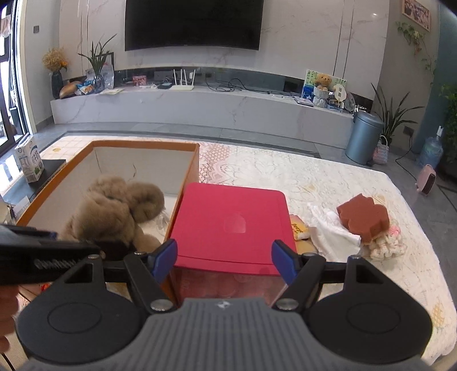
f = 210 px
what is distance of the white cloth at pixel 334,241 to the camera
Roughly 282 mm from the viewpoint.
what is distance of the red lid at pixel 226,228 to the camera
Roughly 187 mm from the viewpoint.
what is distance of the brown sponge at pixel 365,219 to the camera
Roughly 283 mm from the viewpoint.
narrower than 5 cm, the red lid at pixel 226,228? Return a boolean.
False
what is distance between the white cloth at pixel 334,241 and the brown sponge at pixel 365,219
Roughly 67 mm in a straight line.
